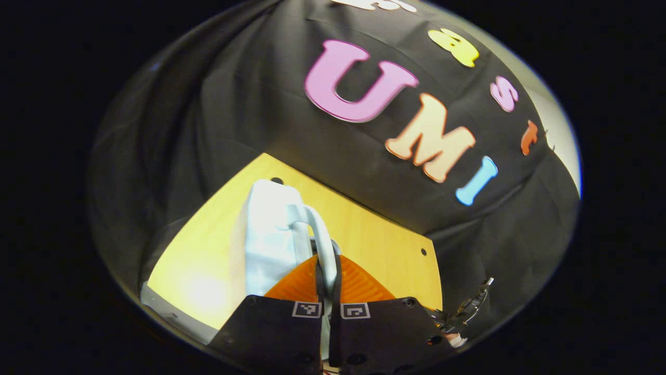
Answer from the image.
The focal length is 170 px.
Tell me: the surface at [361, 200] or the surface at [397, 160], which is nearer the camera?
surface at [397, 160]
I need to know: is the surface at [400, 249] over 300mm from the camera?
Yes.
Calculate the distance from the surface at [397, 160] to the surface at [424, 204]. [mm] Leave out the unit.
303
